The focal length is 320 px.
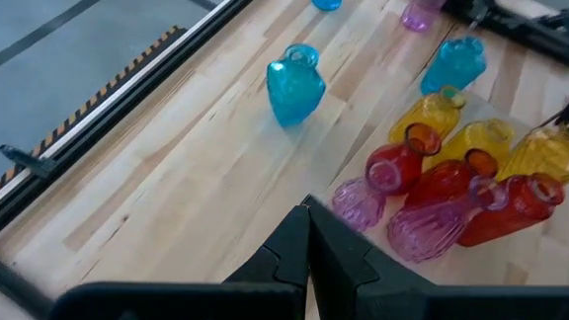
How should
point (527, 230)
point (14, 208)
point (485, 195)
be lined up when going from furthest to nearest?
point (527, 230) > point (14, 208) > point (485, 195)

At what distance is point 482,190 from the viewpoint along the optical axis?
0.961ft

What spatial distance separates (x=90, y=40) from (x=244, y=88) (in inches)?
61.51

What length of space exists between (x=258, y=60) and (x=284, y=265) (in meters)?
0.55

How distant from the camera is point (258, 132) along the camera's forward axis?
50.5 cm

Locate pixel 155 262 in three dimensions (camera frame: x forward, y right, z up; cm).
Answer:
(39.5, -16.2, -12.8)

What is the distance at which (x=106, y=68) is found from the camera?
1.60 metres

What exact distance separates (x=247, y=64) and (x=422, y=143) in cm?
34.2

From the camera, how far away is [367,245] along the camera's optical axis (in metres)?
0.07

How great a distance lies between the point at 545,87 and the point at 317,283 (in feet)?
2.55

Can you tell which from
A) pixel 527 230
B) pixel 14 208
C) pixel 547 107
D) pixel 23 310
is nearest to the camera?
pixel 23 310

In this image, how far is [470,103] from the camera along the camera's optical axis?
1.938 ft

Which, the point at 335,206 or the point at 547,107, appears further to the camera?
the point at 547,107

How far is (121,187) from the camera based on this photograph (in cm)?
43.5

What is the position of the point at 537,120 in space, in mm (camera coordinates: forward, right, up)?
(594, 472, 73)

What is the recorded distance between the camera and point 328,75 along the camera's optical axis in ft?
1.91

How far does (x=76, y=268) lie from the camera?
380mm

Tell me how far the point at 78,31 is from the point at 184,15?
0.56 meters

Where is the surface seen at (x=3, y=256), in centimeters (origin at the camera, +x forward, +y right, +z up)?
(37.6, -33.8, -11.6)

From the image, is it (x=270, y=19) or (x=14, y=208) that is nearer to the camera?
(x=14, y=208)

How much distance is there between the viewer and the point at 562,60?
0.69 m

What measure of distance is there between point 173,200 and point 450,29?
66.8 cm

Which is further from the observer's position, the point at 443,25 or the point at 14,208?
the point at 443,25
